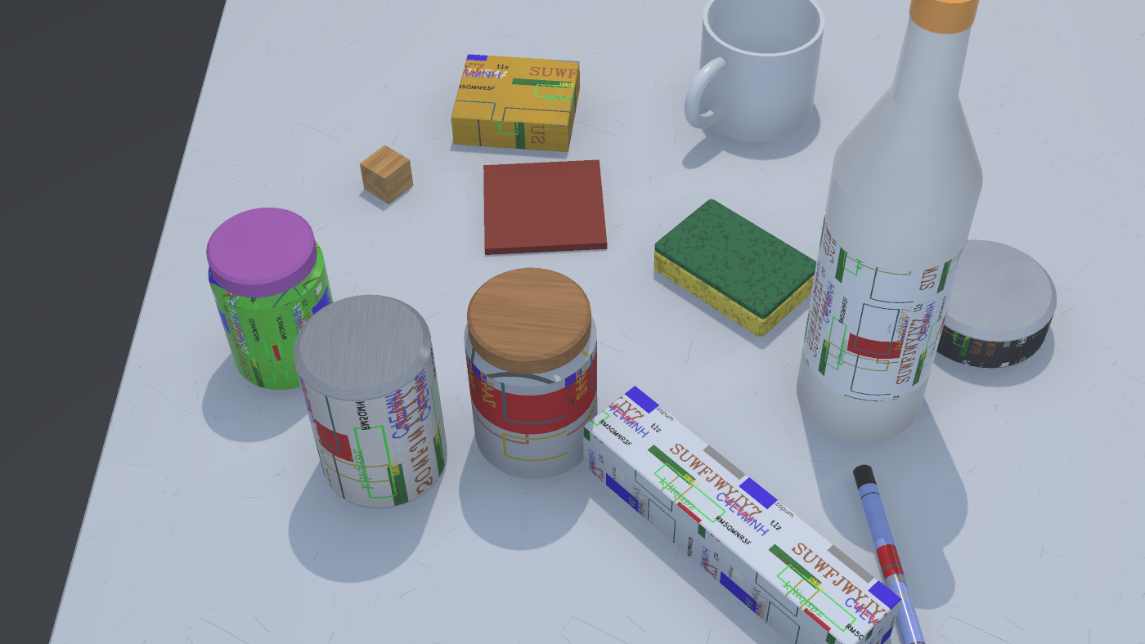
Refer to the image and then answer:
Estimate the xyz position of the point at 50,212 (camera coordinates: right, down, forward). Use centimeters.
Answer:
(-79.0, -16.6, 213.6)

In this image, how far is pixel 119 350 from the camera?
1.954m

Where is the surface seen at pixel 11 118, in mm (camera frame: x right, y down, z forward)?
(-906, -328, 2278)

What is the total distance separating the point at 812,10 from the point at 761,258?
0.682 feet

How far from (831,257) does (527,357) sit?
17.1 centimetres

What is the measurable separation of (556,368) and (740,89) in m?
0.323

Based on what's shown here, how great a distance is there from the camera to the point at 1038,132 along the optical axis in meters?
1.019

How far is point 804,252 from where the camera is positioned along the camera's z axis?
94.6 cm

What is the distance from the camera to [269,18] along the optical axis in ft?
3.687

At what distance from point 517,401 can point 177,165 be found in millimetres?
1572

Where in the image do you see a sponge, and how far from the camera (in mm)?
[735, 267], 904 mm

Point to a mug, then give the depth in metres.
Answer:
(752, 80), 0.977 metres

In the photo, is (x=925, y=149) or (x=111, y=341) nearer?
(x=925, y=149)

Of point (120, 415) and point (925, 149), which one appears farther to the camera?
point (120, 415)

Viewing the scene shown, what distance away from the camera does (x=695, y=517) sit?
2.499ft

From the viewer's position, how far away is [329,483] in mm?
822

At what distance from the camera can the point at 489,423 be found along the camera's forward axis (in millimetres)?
797

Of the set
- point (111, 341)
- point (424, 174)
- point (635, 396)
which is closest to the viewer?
point (635, 396)

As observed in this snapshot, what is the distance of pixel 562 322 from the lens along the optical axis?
760mm
